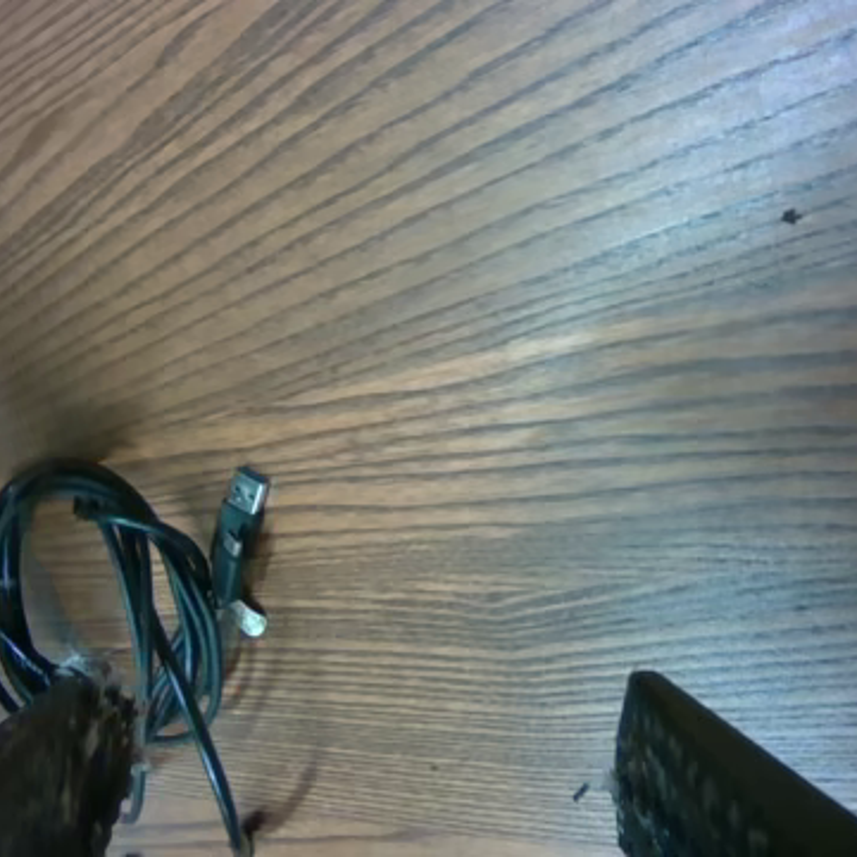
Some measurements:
The side offset from the fingertips to the black plug at column 241, row 515 works out to 53 mm to the left.
The camera sees the black plug at column 241, row 515 at a depth of 277 mm.
